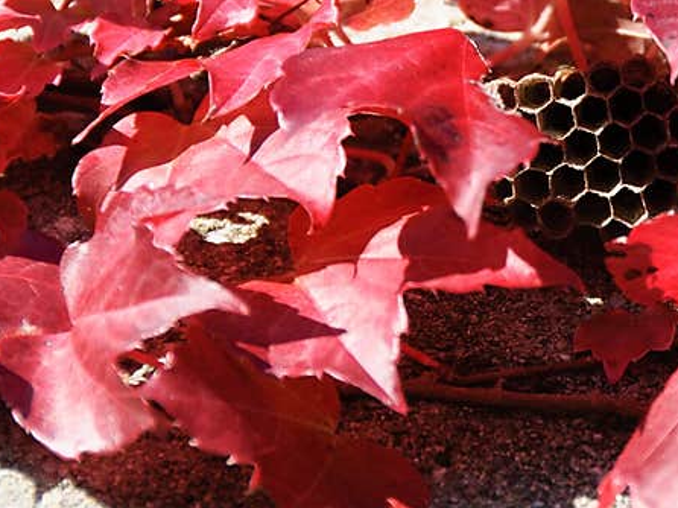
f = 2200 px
1. From the camera, how far is the hexagonal comb near <611, 151>?
383 mm.
2. Tell me the distance between the camera and the vine stem near <525, 400>.
368 mm.
3. Depth of the spot at pixel <408, 496> from the viewer?
338 mm.
4. Estimate the camera's range to the spot at pixel <429, 84>.
324 mm.
5. How far is the spot at pixel <60, 487> from where the picture was taken?
352 mm.
